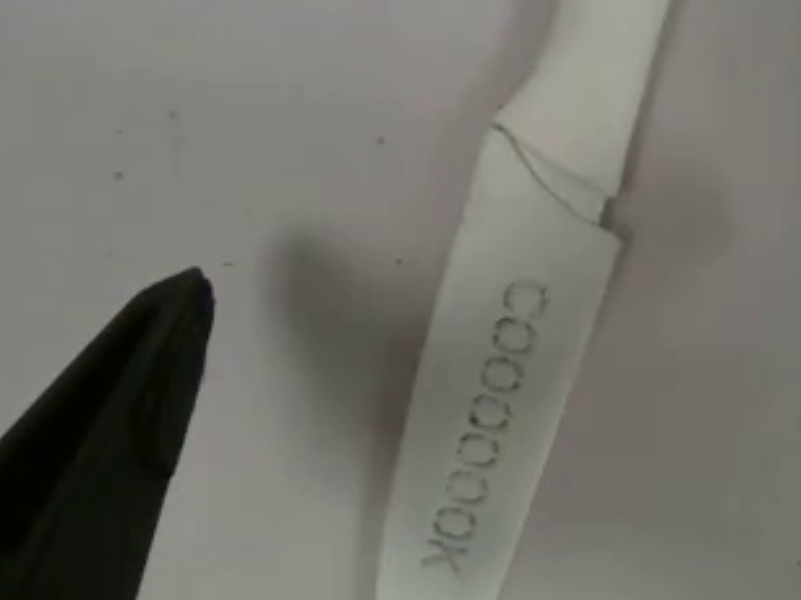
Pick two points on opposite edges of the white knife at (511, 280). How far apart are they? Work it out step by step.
Real size ≈ 2.5 cm
Edge pixels: (450, 263), (598, 306)
Size in the image = √((598 - 450)² + (306 - 263)²) = 154 px
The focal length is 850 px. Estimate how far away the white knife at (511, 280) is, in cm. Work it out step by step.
Distance from the camera = focal length × real size / size in the image = 850 × 2.5 / 154 = 13.8 cm
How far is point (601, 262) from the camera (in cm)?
13.4
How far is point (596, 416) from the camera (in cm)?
15.0
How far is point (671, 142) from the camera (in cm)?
13.9
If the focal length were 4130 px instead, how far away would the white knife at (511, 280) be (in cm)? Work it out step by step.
Distance from the camera = focal length × real size / size in the image = 4130 × 2.5 / 154 = 67.0 cm
